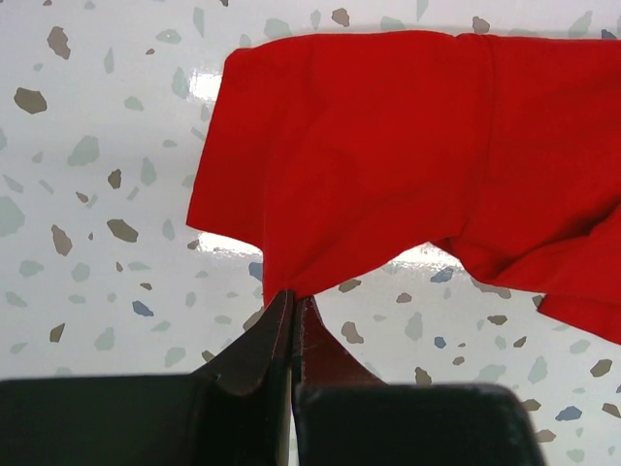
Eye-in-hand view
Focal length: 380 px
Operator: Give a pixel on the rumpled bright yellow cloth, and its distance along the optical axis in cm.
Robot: I don't see any rumpled bright yellow cloth in this image.
Operator: How much distance separates the camera from the surface at (x=543, y=124)? I need it in cm.
Robot: around 19.0 centimeters
